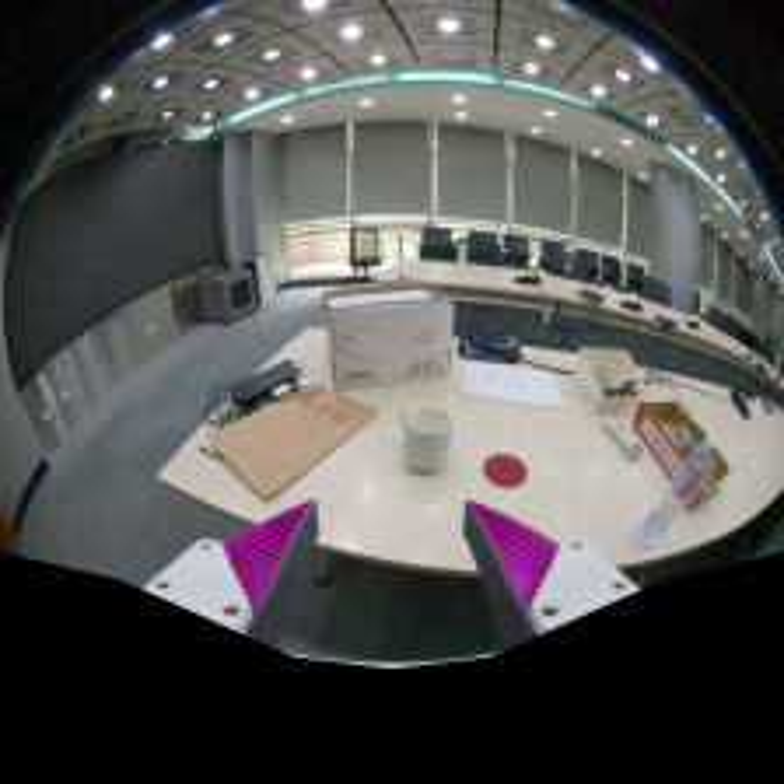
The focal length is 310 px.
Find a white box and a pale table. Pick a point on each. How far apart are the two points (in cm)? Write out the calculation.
White box: at (390, 337), depth ≈ 74.9 cm
Pale table: at (351, 491), depth ≈ 52.7 cm
Difference across the image ≈ 32.0 cm
Depth difference = 74.9 - 52.7 = 22.2 cm
Total distance = √(difference across the image² + depth difference²) = √(32.0² + 22.2²) = 38.9 cm
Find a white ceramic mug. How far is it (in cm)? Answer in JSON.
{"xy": [428, 439], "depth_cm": 51.4}
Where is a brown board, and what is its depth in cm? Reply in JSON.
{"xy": [288, 439], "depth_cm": 63.5}
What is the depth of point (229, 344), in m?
2.98
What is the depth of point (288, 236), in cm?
479.8
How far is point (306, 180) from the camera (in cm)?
423.2
